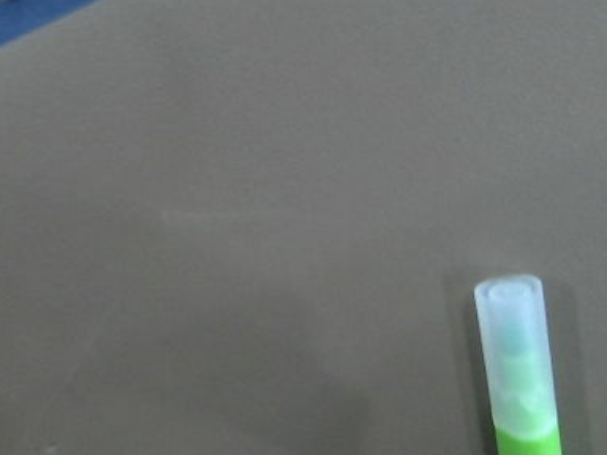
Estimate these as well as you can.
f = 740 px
Q: I need to know which is nearer the camera, the spot at pixel (315, 446) or the spot at pixel (59, 15).
A: spot at pixel (59, 15)
Q: The spot at pixel (59, 15) from the spot at pixel (536, 384), distance (millimeters)? Leave out the unit.
A: 140
Q: Distance of the spot at pixel (302, 239) relative to the spot at pixel (214, 329) (millimeters)? Leave out the unit.
A: 32
Q: How far do you reckon the spot at pixel (68, 57) is from the spot at pixel (315, 446) (millimeters)? Leave out the unit.
A: 114
Q: Give the depth of the spot at pixel (302, 239) relative to the camera. Report lengths in millimeters. Leave out the unit.
A: 178
Q: how far away is the spot at pixel (536, 384) from the camera in this shot
Report lengths in millimeters. Leave out the unit.
A: 177
